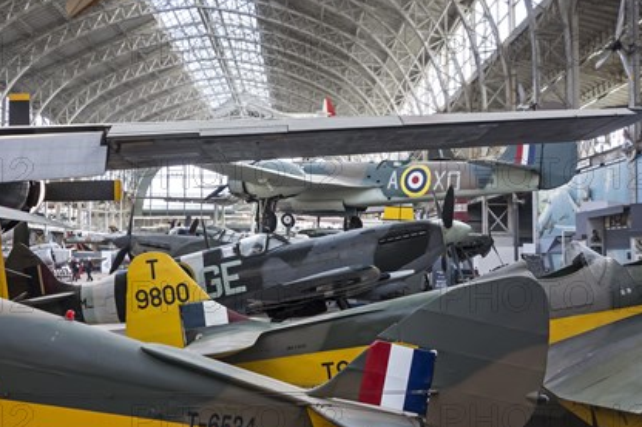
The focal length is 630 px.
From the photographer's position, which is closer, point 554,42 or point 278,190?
point 278,190

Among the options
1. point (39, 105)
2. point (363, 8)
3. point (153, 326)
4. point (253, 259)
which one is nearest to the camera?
point (153, 326)

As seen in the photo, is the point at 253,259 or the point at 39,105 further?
the point at 39,105

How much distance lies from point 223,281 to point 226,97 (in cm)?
5439

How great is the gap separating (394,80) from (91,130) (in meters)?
33.7

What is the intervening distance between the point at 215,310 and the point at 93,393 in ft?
8.86

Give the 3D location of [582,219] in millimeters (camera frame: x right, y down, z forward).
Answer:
(4948, 118, 12283)

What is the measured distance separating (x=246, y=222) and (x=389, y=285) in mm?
46095

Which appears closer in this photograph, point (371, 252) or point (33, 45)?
point (371, 252)

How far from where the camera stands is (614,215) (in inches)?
438

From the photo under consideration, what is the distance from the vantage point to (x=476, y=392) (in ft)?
11.5

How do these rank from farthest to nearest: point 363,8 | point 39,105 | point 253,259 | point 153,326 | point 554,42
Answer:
point 39,105 > point 363,8 > point 554,42 > point 253,259 > point 153,326

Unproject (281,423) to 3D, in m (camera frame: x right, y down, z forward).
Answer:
(-0.20, 1.07, 3.20)

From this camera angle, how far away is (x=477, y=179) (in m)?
17.0

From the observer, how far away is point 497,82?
26.7m

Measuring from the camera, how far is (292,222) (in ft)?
55.6

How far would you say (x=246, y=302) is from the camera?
9.47 meters

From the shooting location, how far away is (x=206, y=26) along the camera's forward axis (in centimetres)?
4162

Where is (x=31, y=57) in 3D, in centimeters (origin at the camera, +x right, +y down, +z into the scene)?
(-1542, -831, 3270)

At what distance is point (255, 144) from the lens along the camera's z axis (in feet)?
19.6

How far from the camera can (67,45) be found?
1397 inches

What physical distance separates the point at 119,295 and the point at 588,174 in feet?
44.5

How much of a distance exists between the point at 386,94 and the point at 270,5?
338 inches
